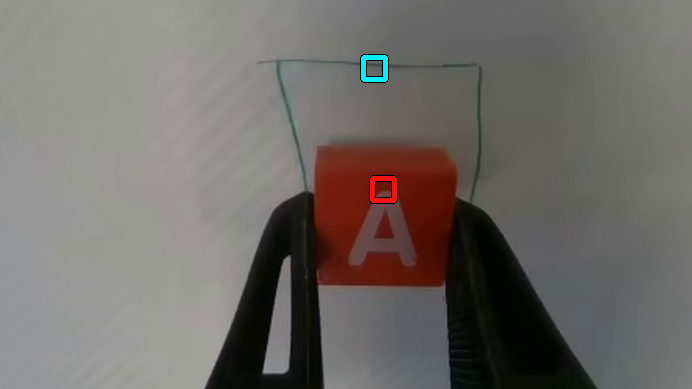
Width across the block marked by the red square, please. ~1.1 in
